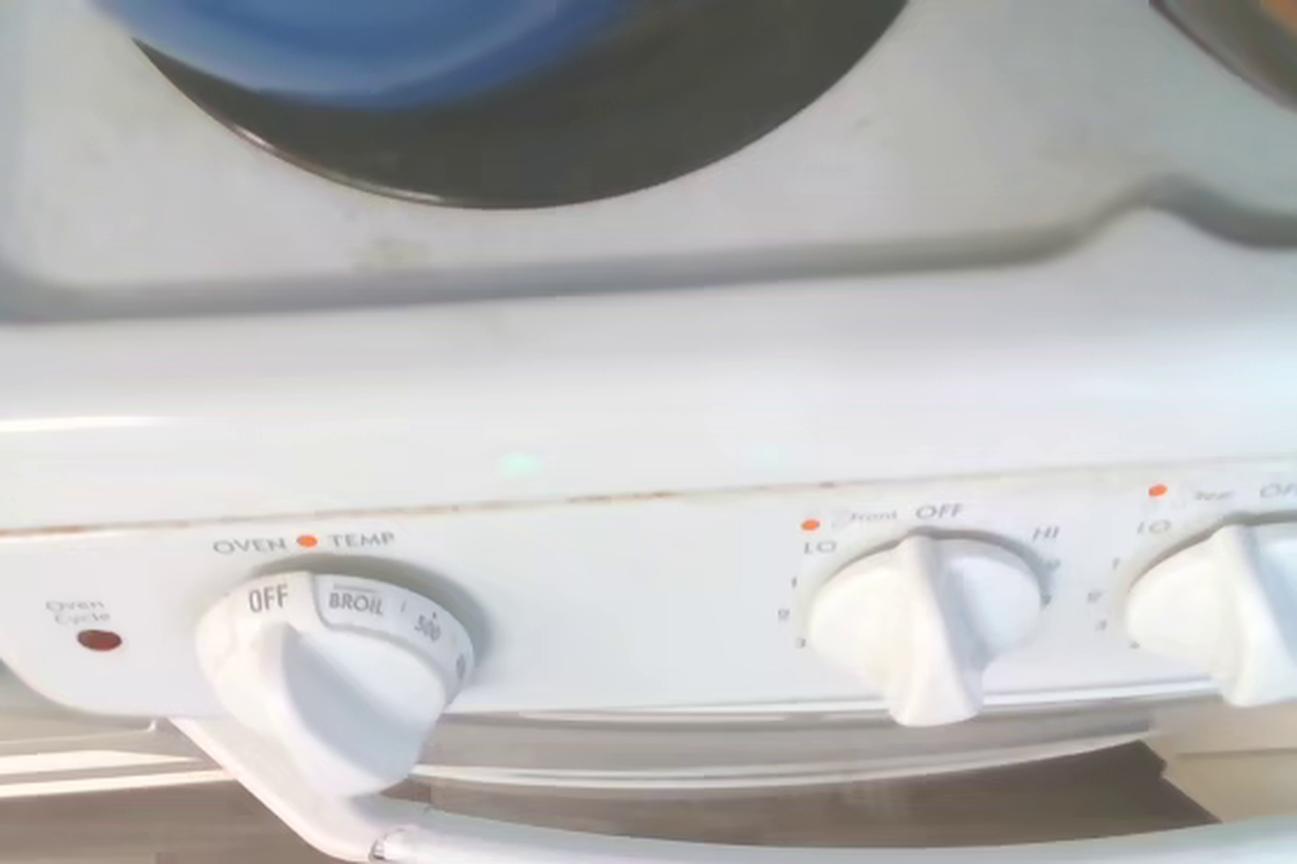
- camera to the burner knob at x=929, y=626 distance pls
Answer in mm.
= 284
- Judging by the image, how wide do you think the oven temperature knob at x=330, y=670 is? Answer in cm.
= 5.5
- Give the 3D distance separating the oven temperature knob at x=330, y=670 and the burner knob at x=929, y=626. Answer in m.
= 0.126
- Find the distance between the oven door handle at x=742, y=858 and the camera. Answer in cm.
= 39.1
